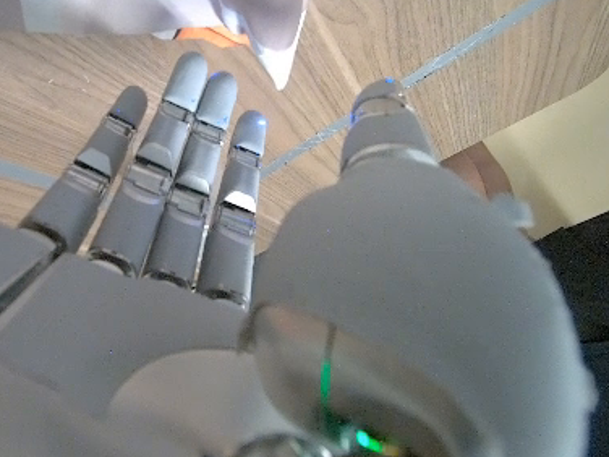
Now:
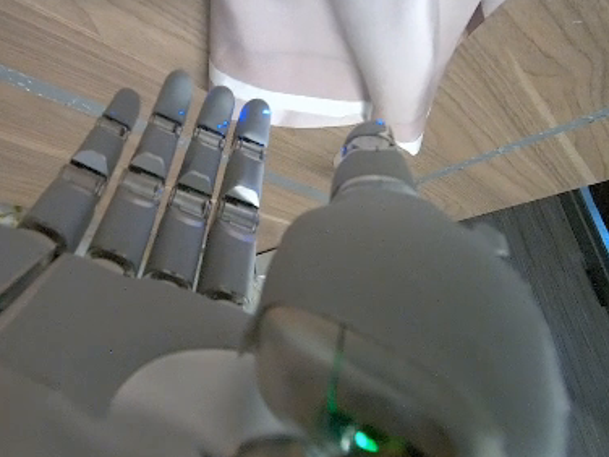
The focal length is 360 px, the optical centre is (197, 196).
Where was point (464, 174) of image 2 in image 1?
[291, 169]
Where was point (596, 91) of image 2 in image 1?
[394, 51]
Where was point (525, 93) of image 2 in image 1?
[327, 47]
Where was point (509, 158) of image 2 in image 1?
[330, 146]
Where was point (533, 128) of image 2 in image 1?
[345, 104]
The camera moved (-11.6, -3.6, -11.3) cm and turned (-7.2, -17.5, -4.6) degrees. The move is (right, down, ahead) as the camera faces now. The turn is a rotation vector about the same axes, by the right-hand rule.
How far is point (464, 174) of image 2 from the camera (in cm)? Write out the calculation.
Match in image 1: (291, 169)
Lens distortion: small
Without the rotation = (291, 169) rotated by (7.2, 17.5, 4.6) degrees = (431, 129)
Parallax in y = 129 - 174 = -45 px
Pixels from centre = 129 - 196 = -67 px
Depth = (focal length * move down - pixels from centre * move ahead) / parallax = (360 * (-3.6) - (-67) * (-11.3)) / (-45) = (-1296 - 757.1) / (-45) = -2053.1 / (-45) = 45.6 cm
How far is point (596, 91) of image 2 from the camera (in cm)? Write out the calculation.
Match in image 1: (394, 51)
Lens distortion: small, but non-square pixels can throw off triangulation
Depth ~ 32.6 cm
